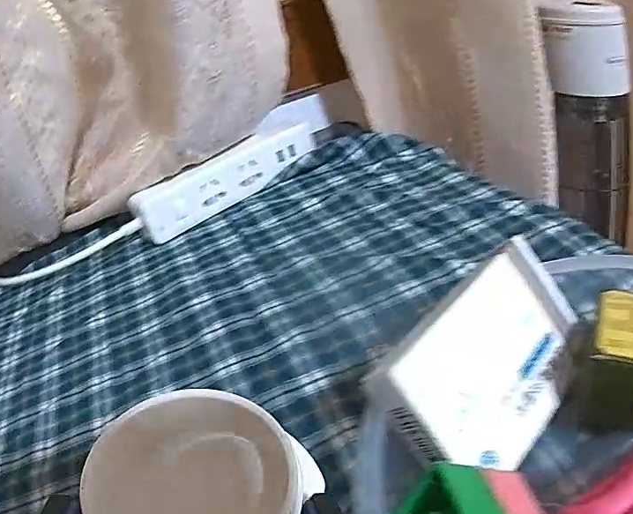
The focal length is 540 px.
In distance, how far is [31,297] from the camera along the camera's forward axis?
17.50 inches

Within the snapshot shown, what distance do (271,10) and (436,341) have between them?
36.9cm

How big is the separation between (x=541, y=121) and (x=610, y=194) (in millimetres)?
187

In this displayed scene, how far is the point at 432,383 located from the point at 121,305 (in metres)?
0.273

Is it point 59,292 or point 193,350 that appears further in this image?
point 59,292

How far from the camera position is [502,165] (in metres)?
0.571

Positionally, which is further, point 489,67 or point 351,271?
point 489,67

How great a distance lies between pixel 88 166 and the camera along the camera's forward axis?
51.3cm

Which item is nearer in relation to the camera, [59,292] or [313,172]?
[59,292]

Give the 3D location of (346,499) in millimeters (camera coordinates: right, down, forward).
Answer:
(14, 95, 201)

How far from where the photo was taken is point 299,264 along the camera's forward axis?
373mm

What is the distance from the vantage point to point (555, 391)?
207 millimetres

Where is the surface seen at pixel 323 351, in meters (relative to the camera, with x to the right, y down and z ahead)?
(0.004, 0.049, 0.285)

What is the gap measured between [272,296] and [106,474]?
0.240m

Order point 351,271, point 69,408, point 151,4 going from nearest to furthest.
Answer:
point 69,408 < point 351,271 < point 151,4

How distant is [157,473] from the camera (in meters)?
0.111

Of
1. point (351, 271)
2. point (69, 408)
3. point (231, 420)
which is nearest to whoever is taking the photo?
point (231, 420)

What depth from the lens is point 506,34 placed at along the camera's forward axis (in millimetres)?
485

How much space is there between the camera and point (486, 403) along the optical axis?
190mm

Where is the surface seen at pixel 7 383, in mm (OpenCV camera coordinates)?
(-216, 84, 331)

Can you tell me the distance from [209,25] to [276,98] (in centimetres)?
11.0

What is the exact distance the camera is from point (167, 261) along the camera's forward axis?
1.417ft

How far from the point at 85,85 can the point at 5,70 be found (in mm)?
86
